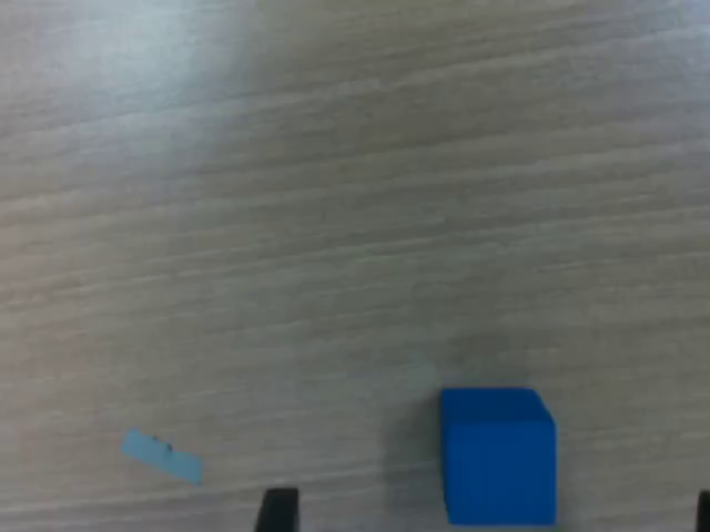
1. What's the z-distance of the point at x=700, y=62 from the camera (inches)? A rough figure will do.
about 7 inches
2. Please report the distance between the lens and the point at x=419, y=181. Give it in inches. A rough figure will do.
about 7 inches
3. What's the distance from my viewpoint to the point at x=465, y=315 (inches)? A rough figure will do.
about 7 inches
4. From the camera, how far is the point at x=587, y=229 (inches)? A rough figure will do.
about 7 inches
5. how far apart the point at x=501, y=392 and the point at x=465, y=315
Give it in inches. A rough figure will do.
about 1 inch
